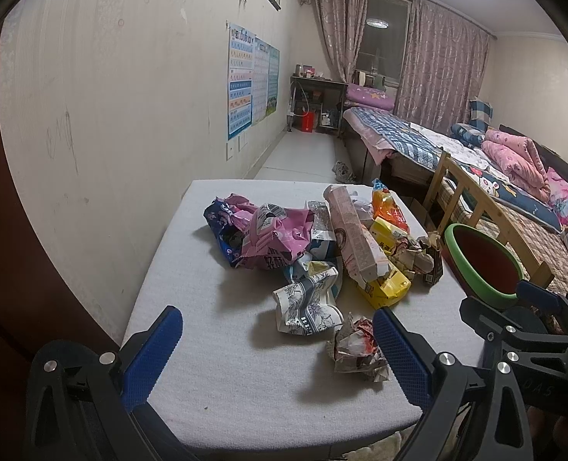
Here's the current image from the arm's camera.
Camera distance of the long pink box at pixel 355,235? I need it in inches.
12 inches.
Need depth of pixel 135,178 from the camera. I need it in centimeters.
49 centimeters.
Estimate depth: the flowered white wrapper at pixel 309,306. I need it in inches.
11 inches.
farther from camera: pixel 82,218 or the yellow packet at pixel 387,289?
Pixel 82,218.
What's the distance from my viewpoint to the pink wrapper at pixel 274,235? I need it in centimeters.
27 centimeters.
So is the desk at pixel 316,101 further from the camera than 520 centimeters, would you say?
No.
